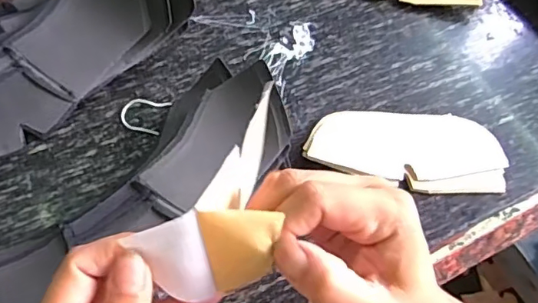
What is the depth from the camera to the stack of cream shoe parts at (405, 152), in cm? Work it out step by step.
Edge pixels: (302, 149), (507, 159)
Real size across the line of sight: about 17.9 cm
Size in the image = sqrt((507 - 302)^2 + (159 - 149)^2) = 205 px
Focal length: about 530 px
Depth = focal length * real size / size in the image = 530 * 17.9 / 205 = 46.3 cm
